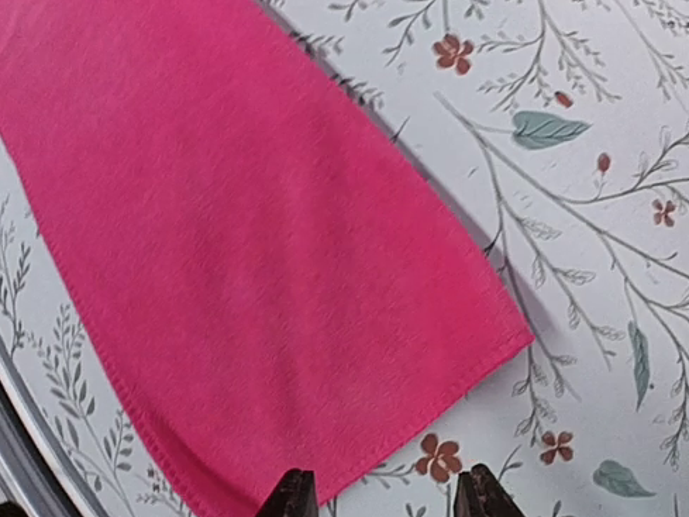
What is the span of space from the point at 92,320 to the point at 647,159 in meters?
0.251

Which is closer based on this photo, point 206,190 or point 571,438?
point 571,438

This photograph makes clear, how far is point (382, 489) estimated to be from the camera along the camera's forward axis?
0.172 meters

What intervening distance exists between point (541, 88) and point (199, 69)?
150 millimetres

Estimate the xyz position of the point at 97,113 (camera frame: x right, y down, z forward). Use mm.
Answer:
(-122, -70, 208)

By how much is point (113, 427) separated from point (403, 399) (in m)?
0.131

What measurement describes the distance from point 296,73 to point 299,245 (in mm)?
73

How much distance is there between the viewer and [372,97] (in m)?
0.187

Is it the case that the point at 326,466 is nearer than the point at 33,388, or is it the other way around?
the point at 326,466

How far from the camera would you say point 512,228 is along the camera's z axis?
0.173m

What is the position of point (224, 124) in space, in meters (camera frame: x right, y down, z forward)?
(-0.051, -0.056, 0.194)

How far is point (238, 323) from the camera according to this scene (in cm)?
18.5

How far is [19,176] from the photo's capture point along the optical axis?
0.216 m

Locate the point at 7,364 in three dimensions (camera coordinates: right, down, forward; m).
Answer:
(-0.179, 0.057, 0.208)

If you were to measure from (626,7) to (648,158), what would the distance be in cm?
7.5

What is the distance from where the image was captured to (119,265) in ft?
0.649

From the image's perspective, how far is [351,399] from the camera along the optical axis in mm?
176

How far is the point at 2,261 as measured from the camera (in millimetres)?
213

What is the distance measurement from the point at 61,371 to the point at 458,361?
18.1 centimetres

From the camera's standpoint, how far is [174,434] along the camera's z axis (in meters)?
0.184

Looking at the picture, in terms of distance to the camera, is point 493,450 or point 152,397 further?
point 152,397
